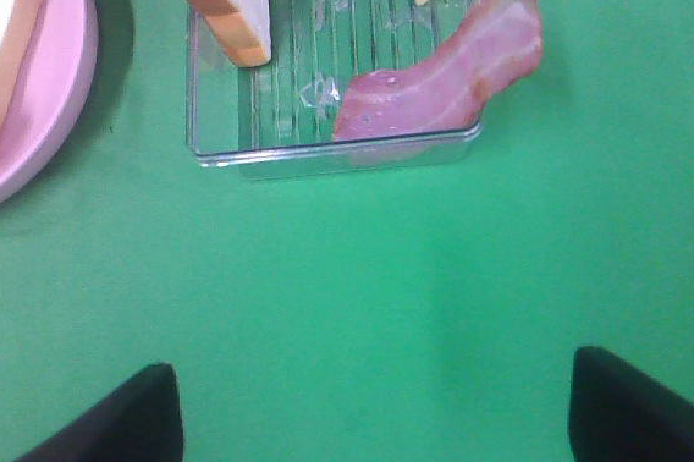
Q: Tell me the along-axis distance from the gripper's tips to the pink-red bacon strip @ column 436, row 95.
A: ~0.175 m
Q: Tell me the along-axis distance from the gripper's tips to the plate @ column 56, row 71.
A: ~0.254 m
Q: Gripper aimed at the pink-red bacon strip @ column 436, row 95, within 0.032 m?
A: no
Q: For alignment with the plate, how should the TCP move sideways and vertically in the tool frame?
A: left: 0.165 m, then up: 0.038 m
